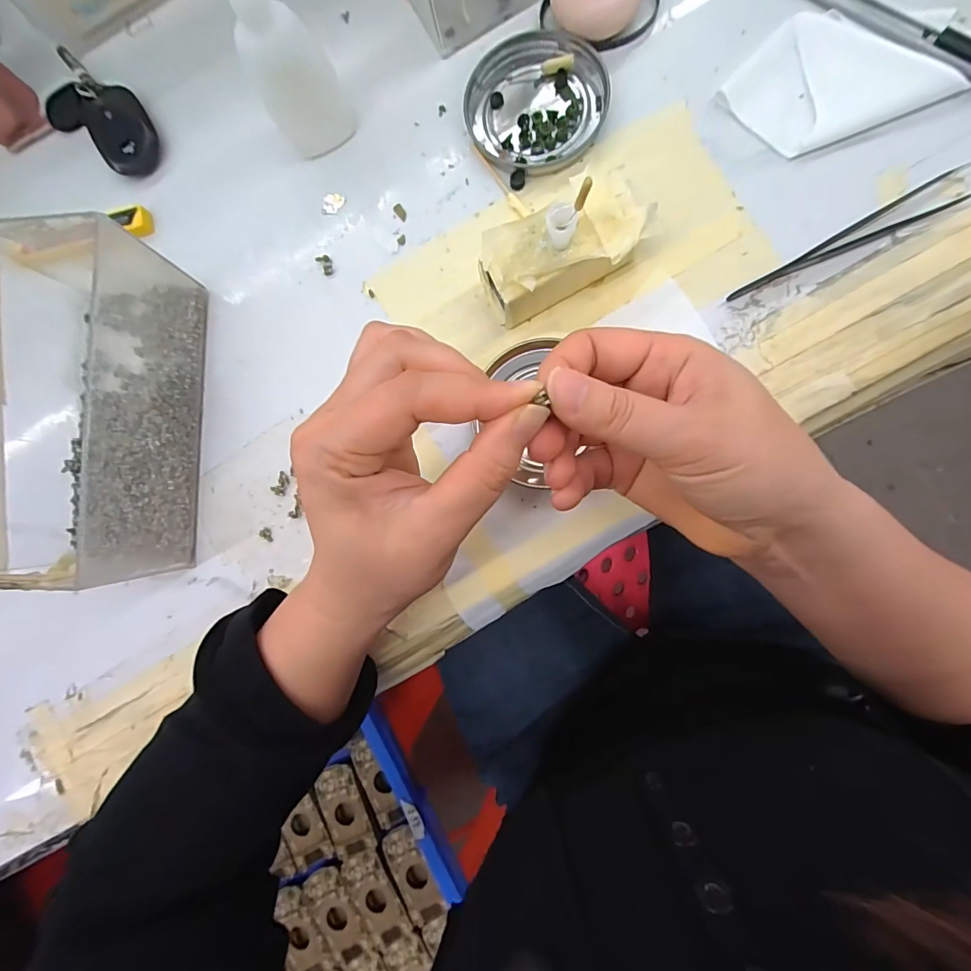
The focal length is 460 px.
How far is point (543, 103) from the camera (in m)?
0.26
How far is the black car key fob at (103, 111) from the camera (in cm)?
29.6
